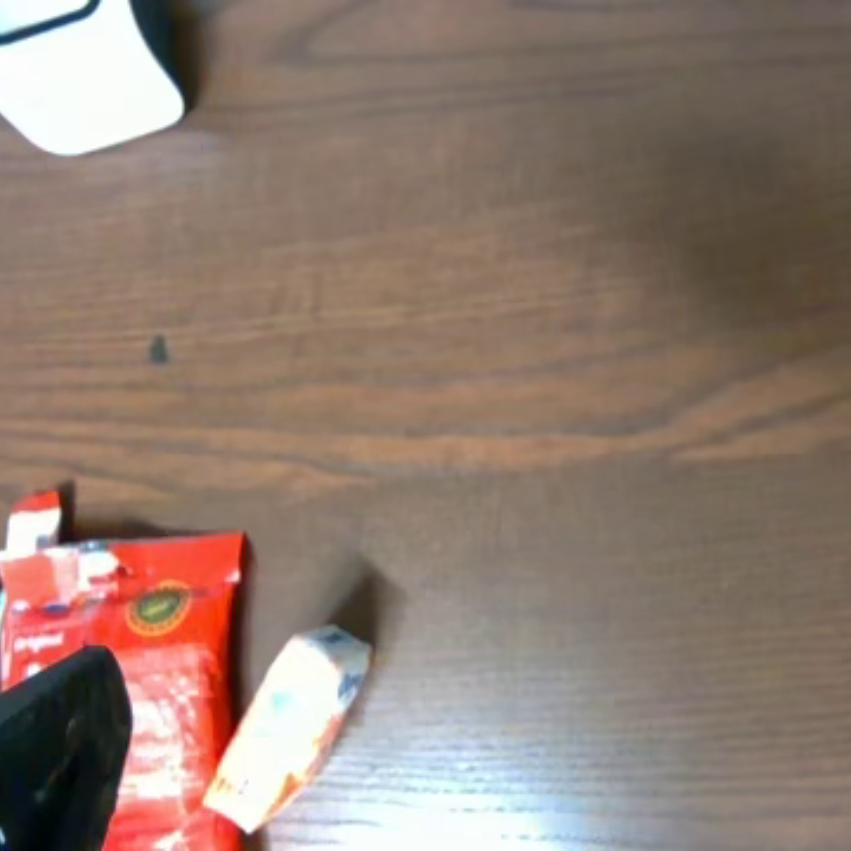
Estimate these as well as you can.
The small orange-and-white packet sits 230mm from the gripper's fingertips.
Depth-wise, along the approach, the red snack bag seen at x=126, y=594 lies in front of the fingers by 215mm.
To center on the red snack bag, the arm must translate left.
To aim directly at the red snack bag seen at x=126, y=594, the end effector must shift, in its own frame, down.
